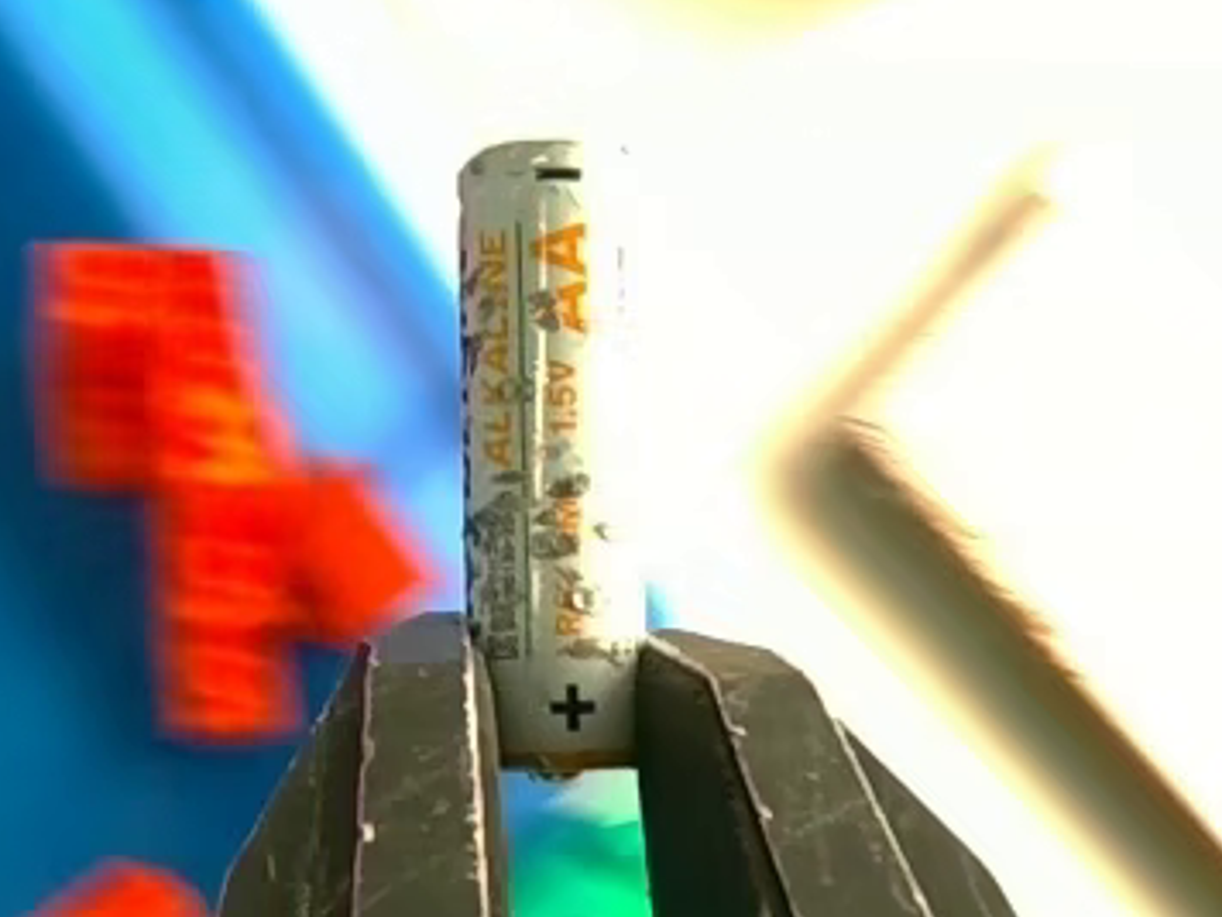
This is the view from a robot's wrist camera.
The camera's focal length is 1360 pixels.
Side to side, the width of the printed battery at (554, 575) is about 12 mm.
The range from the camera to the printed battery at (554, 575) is 107 mm.
